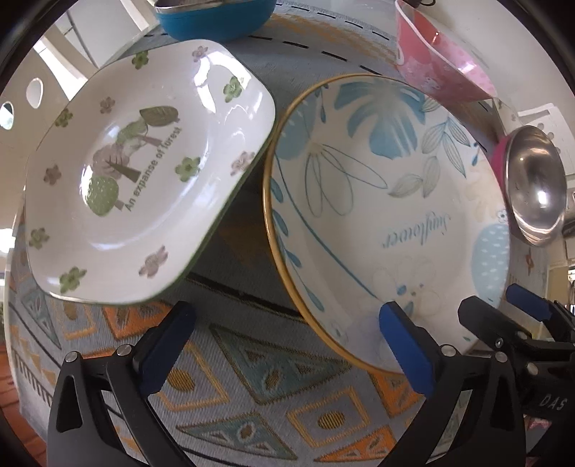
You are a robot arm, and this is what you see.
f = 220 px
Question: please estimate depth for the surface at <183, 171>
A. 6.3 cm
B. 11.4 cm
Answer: B.

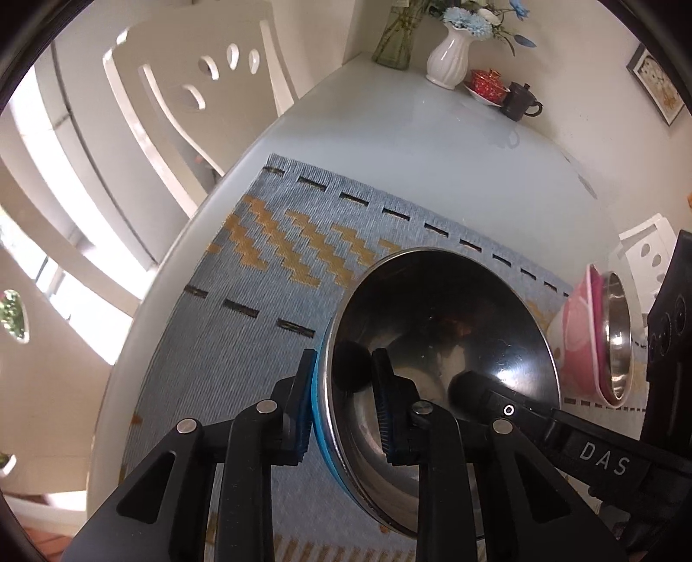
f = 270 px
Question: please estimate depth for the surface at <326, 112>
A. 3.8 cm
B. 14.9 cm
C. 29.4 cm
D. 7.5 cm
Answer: C.

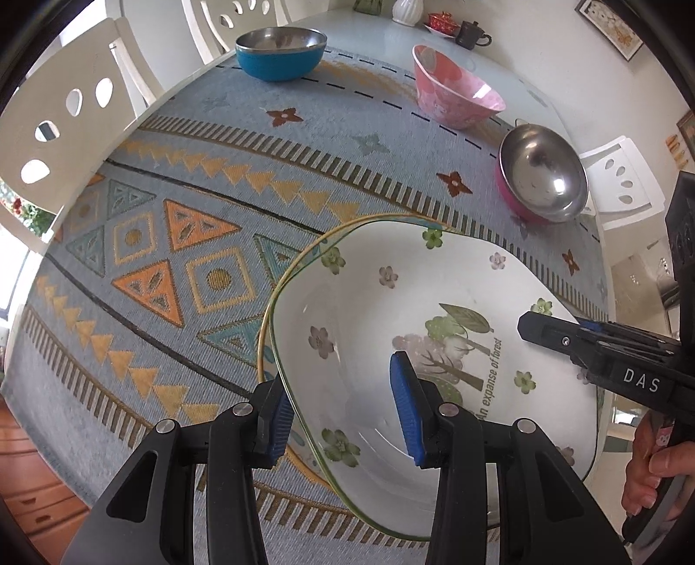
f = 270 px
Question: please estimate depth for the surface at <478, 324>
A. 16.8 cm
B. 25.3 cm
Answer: A.

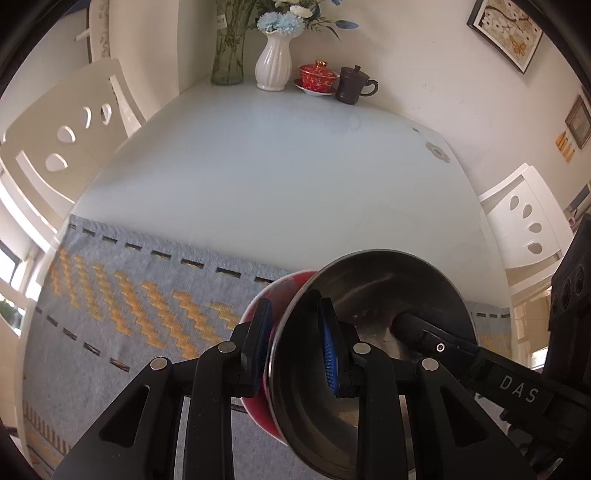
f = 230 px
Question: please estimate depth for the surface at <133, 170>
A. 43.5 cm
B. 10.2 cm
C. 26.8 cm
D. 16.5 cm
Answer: C.

